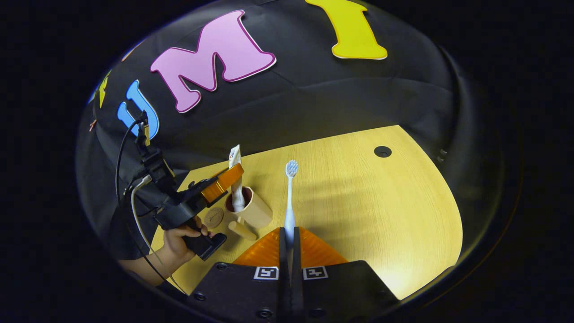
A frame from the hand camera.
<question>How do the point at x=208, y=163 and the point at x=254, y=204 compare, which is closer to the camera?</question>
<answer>The point at x=254, y=204.</answer>
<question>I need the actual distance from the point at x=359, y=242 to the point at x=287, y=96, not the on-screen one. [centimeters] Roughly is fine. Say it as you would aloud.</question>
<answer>Forty-four centimetres.</answer>
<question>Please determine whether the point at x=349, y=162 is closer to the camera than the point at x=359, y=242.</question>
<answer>No.</answer>
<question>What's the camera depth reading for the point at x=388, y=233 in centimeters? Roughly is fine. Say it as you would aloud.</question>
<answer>Twenty centimetres.</answer>
